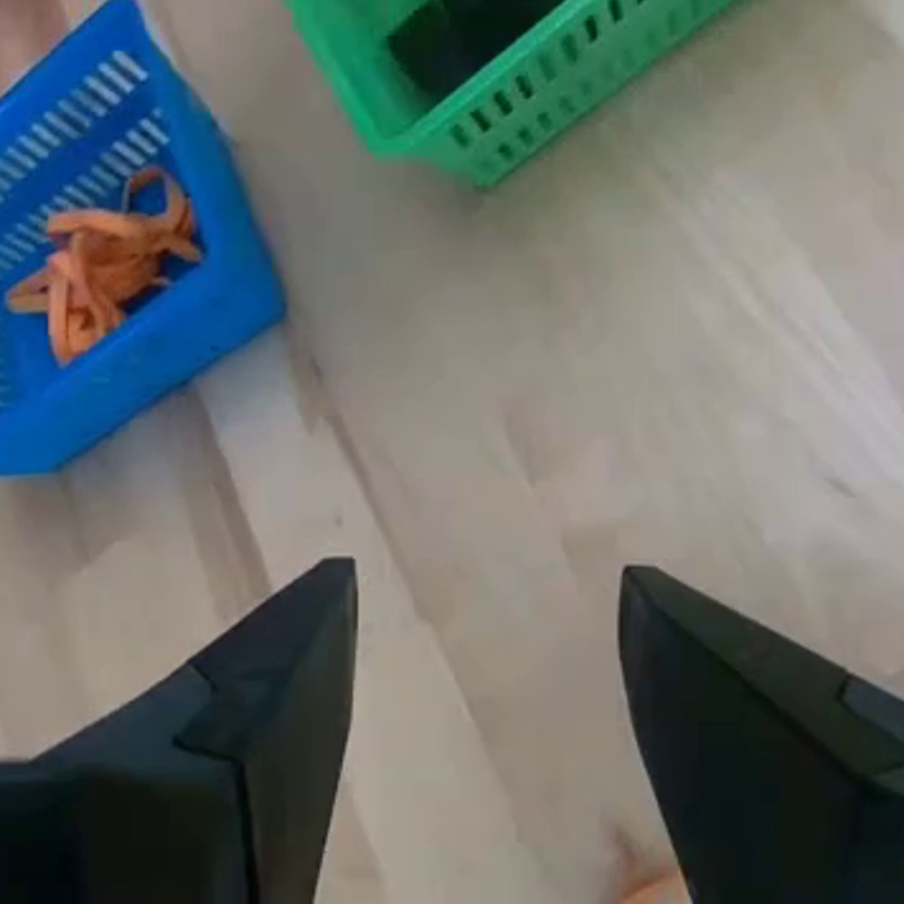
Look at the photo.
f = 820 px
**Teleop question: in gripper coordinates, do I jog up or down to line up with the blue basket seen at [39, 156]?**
Up

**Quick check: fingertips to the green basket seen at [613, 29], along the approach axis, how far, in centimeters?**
~13.7 cm

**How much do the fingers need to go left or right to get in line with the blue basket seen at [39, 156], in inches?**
Left: 5.9 in

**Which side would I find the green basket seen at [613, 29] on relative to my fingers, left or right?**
Right

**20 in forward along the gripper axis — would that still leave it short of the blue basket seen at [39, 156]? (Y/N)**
N

